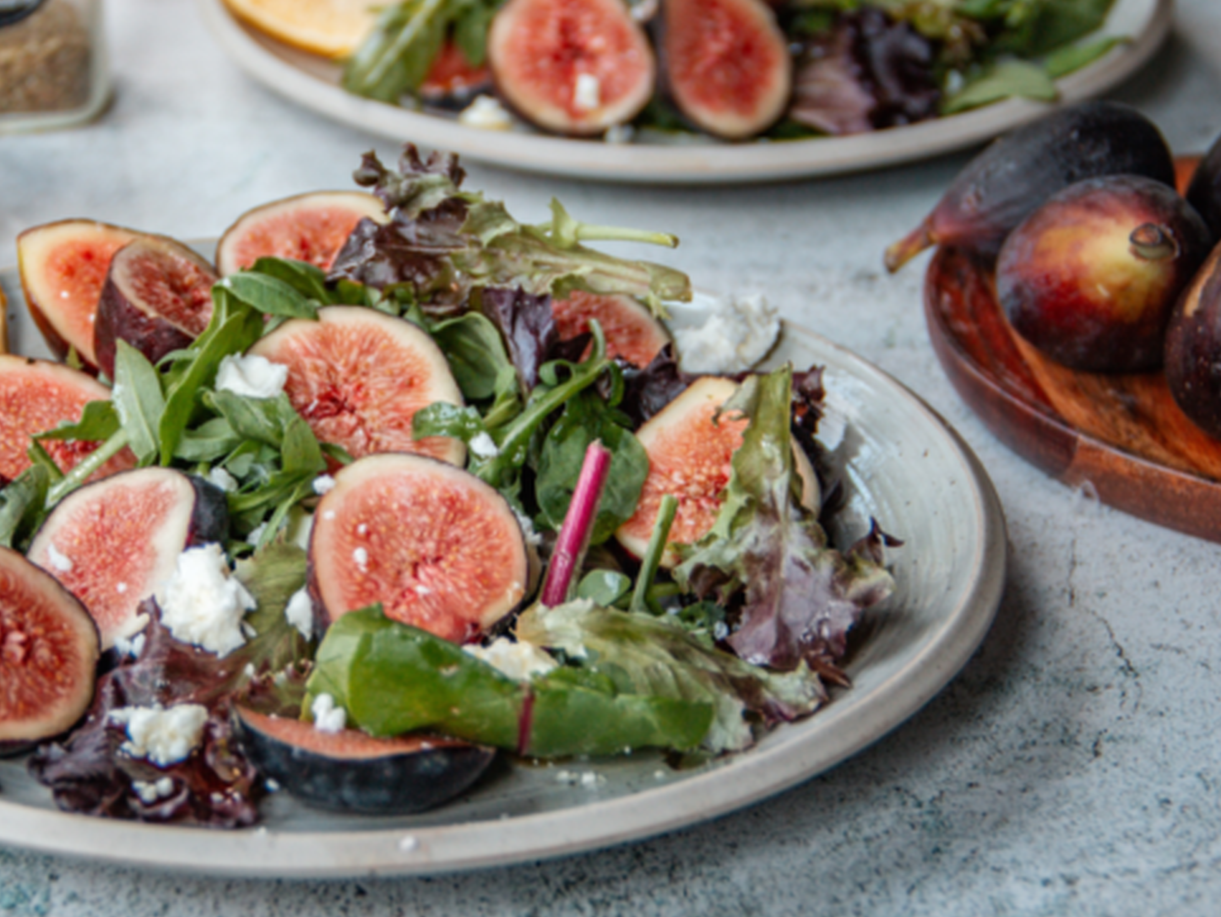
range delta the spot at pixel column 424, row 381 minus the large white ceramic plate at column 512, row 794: 83mm
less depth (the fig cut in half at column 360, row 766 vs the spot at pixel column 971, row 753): the fig cut in half at column 360, row 766
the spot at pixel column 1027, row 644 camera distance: 416mm
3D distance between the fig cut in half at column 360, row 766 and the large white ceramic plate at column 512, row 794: 32mm
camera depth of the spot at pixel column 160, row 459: 402mm
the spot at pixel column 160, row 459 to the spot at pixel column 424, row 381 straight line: 65mm
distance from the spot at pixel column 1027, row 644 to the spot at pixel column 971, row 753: 46mm
